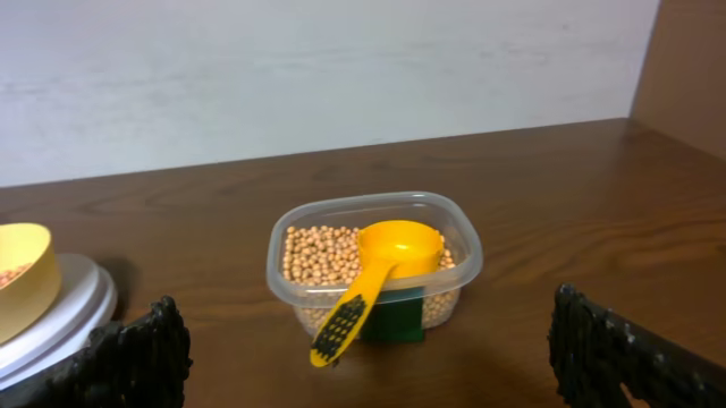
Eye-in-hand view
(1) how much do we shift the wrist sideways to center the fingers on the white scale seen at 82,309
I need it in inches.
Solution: left by 8.8 in
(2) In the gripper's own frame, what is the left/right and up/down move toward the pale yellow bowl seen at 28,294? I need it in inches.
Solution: left by 9.5 in and down by 3.9 in
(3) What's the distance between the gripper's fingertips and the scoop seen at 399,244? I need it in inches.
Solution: 8.2 in
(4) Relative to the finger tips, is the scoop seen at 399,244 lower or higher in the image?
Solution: higher
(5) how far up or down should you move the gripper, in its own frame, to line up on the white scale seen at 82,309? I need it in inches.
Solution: down by 5.1 in
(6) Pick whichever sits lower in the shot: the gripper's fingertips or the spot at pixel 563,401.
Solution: the spot at pixel 563,401
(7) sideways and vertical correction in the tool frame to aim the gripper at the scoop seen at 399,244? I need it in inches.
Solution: right by 1.2 in and down by 3.3 in
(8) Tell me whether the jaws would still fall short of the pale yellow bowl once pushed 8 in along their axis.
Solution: no
